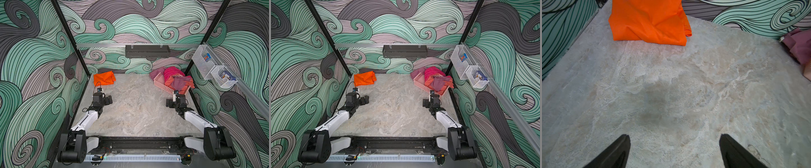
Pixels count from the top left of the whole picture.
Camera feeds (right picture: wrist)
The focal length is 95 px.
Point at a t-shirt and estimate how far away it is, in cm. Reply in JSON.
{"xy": [649, 21], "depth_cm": 26.5}
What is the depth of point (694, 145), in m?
0.194
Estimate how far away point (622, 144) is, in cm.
8.2
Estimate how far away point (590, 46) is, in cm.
25.1
